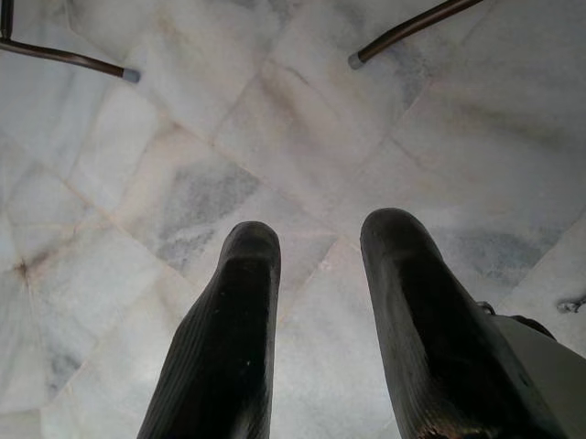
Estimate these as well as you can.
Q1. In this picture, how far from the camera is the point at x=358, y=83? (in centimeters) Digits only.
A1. 65.3

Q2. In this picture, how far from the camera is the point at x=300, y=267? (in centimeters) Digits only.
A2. 66.8

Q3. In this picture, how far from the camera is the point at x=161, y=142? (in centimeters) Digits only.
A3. 74.6

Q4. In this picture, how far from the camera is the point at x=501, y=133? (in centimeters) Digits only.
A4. 59.6

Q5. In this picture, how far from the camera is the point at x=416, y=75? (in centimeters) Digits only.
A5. 62.9

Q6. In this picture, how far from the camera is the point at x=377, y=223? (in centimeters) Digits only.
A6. 9.5

